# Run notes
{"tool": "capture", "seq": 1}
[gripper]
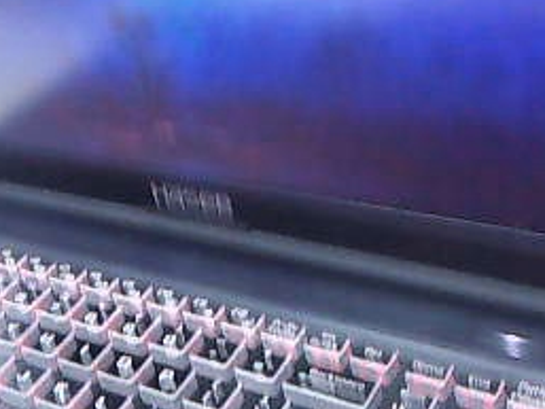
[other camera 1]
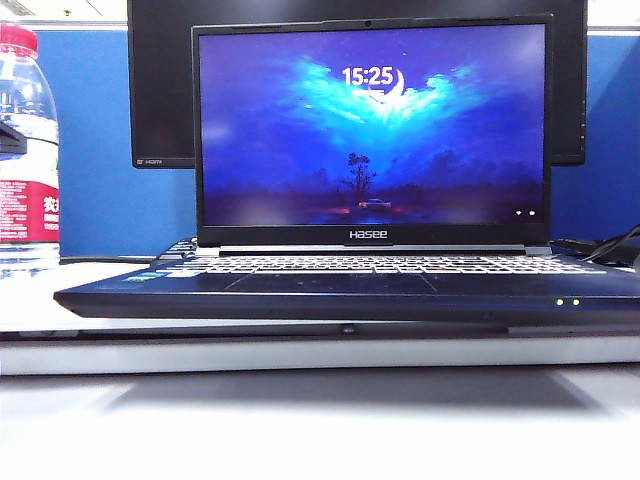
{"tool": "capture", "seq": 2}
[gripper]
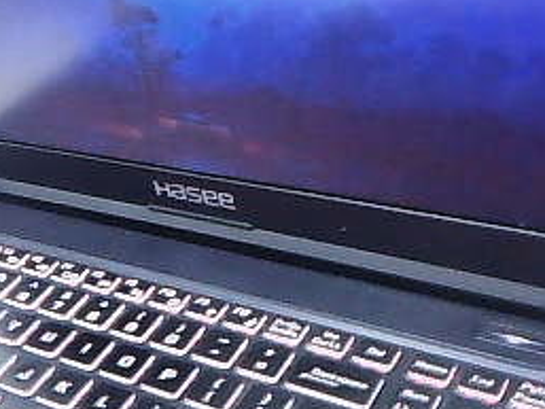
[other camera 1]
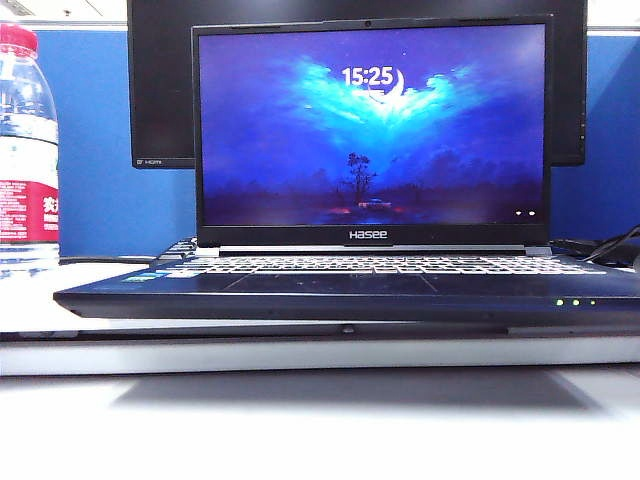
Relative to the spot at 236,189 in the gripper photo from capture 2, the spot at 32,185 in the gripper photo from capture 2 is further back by 5.9 centimeters.
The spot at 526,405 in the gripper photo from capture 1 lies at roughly 29.7 centimeters from the camera.
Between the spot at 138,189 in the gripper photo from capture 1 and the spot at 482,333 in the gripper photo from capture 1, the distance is 14.4 centimeters.
